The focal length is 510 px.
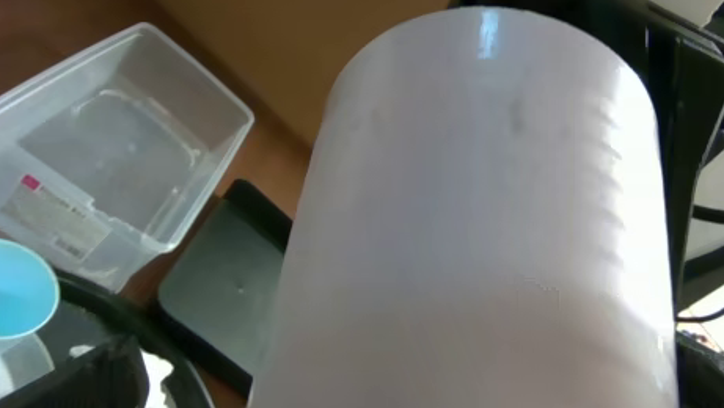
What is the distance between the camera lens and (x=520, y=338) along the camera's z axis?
68 mm

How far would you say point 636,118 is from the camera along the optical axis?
0.096 m

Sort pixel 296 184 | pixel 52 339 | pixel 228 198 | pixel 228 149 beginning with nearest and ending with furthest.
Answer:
pixel 52 339
pixel 228 149
pixel 228 198
pixel 296 184

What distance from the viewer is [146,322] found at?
0.514m

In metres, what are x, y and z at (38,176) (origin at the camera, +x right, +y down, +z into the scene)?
(-0.258, -0.023, 0.424)

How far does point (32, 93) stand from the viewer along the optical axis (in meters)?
0.477

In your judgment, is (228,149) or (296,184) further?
(296,184)

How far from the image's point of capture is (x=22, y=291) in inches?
15.60

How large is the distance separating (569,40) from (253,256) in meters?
0.654

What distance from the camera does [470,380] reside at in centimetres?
6.6

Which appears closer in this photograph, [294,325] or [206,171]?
[294,325]

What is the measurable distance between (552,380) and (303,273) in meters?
0.042

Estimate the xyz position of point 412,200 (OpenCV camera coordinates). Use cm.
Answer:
(0.8, -0.1, 8.0)

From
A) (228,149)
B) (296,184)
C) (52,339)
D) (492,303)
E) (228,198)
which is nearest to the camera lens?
(492,303)

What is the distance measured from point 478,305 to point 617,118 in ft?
0.161

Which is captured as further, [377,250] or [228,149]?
[228,149]

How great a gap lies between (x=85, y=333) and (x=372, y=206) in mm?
482

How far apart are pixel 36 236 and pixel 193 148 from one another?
1.010ft

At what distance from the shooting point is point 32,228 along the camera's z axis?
46.3 cm

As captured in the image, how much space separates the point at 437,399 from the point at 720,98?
11.4cm

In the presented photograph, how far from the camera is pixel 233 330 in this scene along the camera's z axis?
61.0 centimetres

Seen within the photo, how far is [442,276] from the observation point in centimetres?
7.3

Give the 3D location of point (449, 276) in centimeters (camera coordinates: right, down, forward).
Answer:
(1.3, 1.0, 7.3)
